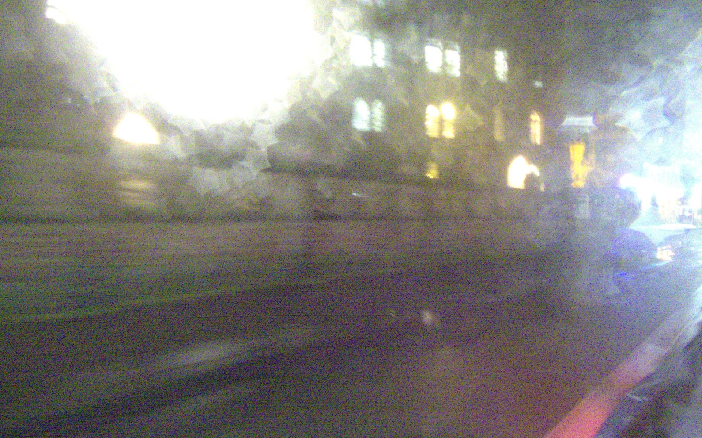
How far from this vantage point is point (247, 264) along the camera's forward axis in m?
6.24

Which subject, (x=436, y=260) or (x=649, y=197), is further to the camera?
(x=649, y=197)

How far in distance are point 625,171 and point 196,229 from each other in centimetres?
4517

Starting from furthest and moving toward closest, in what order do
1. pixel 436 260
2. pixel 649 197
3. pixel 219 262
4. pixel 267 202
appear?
pixel 649 197 → pixel 436 260 → pixel 267 202 → pixel 219 262

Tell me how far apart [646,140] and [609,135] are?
9.30 meters

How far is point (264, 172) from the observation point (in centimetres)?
645

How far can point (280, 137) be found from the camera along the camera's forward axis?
67.9 ft

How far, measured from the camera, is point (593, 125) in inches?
1582

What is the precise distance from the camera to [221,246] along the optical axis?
5.95m

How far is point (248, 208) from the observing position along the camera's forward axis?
20.9ft

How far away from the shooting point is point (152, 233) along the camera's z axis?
5.32 m

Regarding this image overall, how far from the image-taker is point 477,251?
36.2ft

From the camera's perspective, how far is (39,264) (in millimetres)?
4444

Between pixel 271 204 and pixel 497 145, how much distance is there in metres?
22.1

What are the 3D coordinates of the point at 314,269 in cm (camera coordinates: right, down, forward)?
(-62, 101, 695)

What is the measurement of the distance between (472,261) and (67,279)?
29.5ft

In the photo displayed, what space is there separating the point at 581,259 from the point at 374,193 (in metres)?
7.73

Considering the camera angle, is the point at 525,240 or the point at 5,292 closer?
the point at 5,292

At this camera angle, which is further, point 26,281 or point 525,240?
point 525,240

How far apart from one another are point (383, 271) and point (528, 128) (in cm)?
2178

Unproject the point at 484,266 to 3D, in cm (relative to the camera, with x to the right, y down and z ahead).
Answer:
(352, 128, 926)

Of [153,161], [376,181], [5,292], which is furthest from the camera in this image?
[376,181]

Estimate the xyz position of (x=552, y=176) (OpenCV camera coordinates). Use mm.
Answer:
(14594, -2632, 25671)
